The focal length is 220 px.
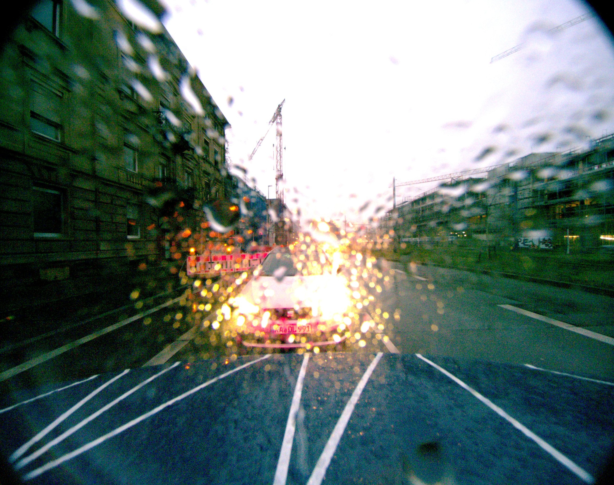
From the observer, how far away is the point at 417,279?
861cm

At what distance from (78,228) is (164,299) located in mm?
5581

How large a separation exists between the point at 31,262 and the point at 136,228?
5001mm

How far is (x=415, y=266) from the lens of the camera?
1284 centimetres

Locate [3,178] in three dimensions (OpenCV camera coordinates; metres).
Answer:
(-9.41, -2.04, 6.66)

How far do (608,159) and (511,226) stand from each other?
56.8ft

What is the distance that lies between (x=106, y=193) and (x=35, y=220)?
272cm

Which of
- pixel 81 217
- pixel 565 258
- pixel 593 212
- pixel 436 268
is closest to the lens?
pixel 81 217

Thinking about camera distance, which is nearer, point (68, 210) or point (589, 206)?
point (68, 210)

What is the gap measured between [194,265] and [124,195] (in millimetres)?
5274

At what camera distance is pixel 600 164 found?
1487 inches

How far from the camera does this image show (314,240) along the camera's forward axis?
754 inches

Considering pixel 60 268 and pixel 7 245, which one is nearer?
pixel 7 245

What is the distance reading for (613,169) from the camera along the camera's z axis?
32.9 meters

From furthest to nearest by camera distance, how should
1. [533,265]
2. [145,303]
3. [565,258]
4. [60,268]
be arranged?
[565,258] > [533,265] > [60,268] > [145,303]

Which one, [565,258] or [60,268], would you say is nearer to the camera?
[60,268]

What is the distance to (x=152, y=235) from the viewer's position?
1282 centimetres

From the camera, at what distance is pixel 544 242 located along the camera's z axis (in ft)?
127

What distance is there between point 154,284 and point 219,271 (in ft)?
11.4

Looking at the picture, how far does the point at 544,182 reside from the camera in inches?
1679

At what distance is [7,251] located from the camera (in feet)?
22.1

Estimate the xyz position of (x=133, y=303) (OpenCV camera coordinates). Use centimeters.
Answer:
(-522, 174, 642)

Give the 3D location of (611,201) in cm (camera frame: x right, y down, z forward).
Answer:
(5146, -734, 3655)
